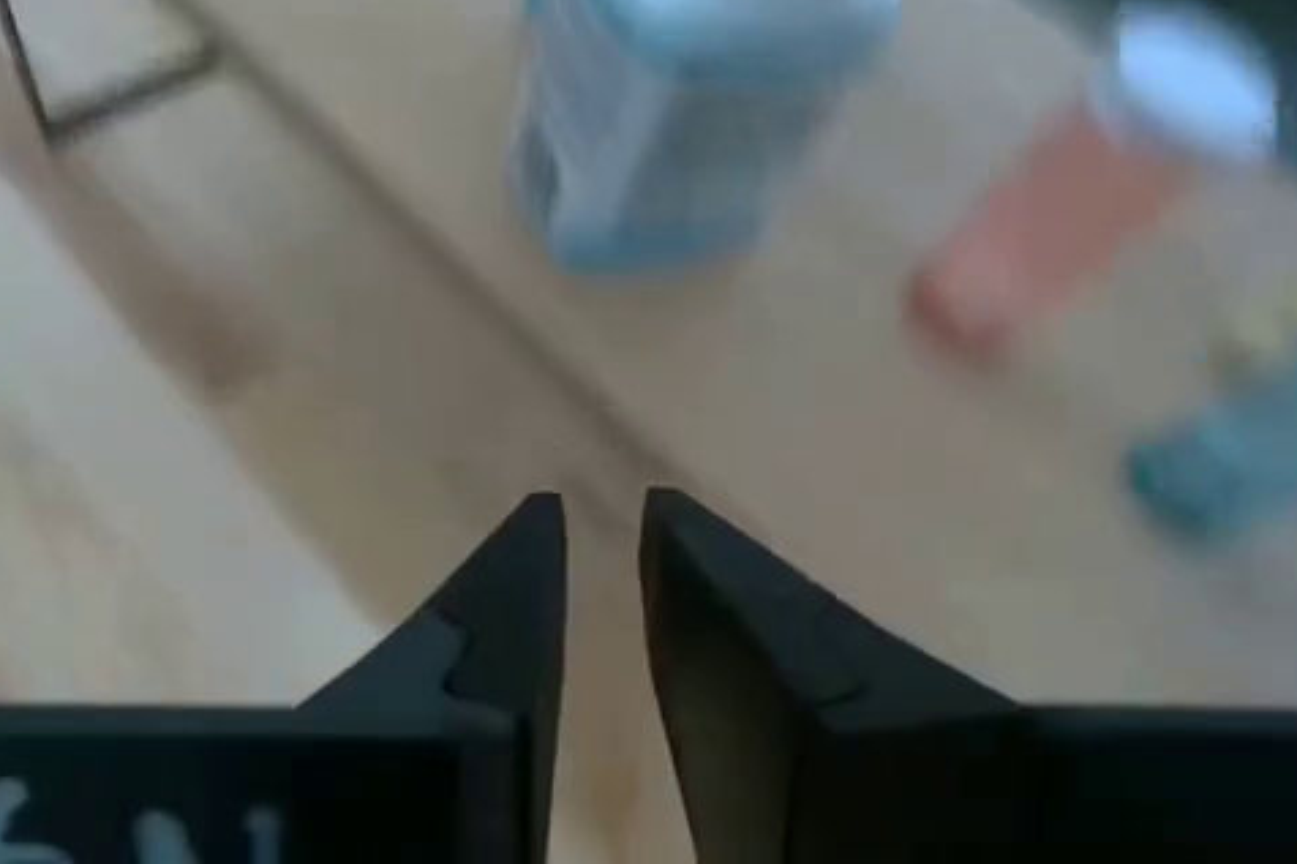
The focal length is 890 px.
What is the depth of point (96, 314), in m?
0.31
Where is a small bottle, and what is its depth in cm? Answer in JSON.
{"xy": [1282, 445], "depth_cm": 14.8}
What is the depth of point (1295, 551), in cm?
17.2
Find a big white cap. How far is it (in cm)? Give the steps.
Location: (1183, 88)
Endpoints: (1106, 53), (1276, 103)
Size in pixels = √((1276 - 1106)² + (103 - 53)²) = 177 px
True size ≈ 2.6 cm
Depth = focal length · true size / size in pixels = 890 · 2.6 / 177 = 13.1 cm
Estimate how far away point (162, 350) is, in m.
0.31
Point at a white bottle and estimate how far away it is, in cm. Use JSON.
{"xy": [712, 17], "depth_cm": 13.2}
